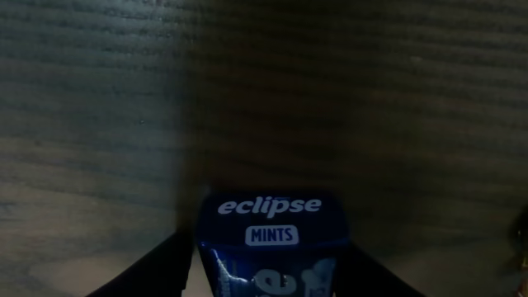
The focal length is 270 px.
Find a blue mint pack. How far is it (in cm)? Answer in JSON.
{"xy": [272, 234], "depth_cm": 6.9}
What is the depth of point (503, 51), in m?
0.06
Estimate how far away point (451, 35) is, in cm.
6.3
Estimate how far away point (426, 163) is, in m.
0.08
